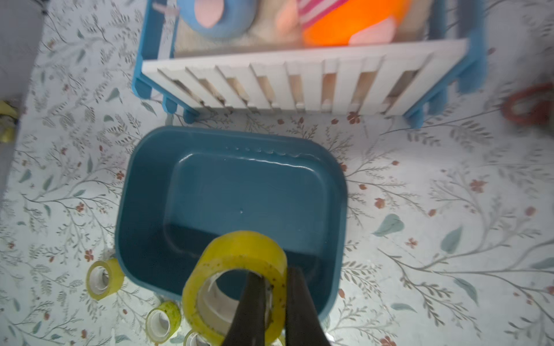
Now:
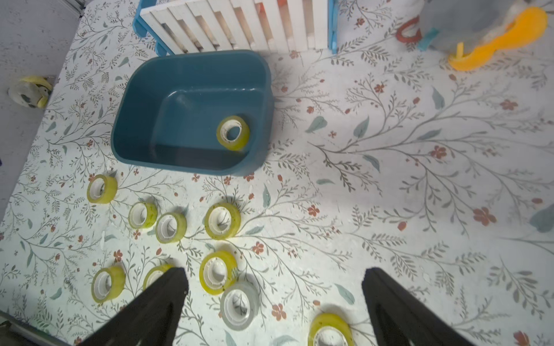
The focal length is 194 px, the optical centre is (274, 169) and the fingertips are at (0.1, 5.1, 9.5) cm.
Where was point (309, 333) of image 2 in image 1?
out of view
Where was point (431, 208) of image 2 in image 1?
out of view
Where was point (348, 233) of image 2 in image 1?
out of view
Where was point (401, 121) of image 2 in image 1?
[507, 238]
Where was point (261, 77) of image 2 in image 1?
[321, 164]
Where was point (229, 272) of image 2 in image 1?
out of view
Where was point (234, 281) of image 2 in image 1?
out of view
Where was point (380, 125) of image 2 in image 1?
[478, 240]
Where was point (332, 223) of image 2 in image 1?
out of view
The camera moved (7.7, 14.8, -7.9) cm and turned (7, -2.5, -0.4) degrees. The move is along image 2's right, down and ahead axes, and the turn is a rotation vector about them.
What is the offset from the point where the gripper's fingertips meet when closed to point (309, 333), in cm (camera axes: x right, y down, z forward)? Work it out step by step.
In image 1: out of view, so can't triangulate
Depth ≈ 21.3 cm
Right of the camera ≈ 3.9 cm
Down from the camera ≈ 16.8 cm
From the fingertips = (right, down, depth) - fingertips = (3.9, 16.8, 21.3) - (0.1, 5.1, 9.5) = (3.8, 11.7, 11.8) cm
Between the fingers? no
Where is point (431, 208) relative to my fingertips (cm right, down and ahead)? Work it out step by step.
In image 1: out of view, so can't triangulate
Depth ≈ 22.3 cm
Right of the camera ≈ 18.1 cm
Down from the camera ≈ 4.2 cm
From the fingertips = (right, down, depth) - fingertips = (18.1, 4.2, 22.3) - (0.1, 5.1, 9.5) = (18.0, -0.9, 12.8) cm
Between the fingers? no
